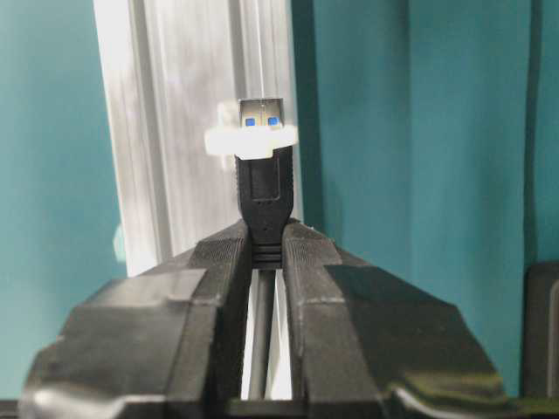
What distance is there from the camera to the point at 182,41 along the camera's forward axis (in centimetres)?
19.1

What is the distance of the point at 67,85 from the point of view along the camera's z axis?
19.8 cm

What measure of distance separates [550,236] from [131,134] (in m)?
0.16

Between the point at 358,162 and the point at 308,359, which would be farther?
the point at 358,162

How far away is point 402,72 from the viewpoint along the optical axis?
7.90 inches

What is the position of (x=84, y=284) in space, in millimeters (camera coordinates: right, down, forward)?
(-72, 25, 214)

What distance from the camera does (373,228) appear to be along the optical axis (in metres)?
0.21

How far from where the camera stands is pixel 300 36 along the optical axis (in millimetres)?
197

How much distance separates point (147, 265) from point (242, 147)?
0.08 metres

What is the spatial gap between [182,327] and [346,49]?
5.86 inches

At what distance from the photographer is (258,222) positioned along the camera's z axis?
6.03 inches

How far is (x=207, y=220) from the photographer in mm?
205

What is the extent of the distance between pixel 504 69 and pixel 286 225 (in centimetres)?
10.8

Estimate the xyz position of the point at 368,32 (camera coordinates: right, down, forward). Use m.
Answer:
(0.032, -0.064, 0.197)

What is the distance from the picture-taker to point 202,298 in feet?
0.28

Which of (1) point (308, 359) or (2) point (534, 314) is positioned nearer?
(1) point (308, 359)
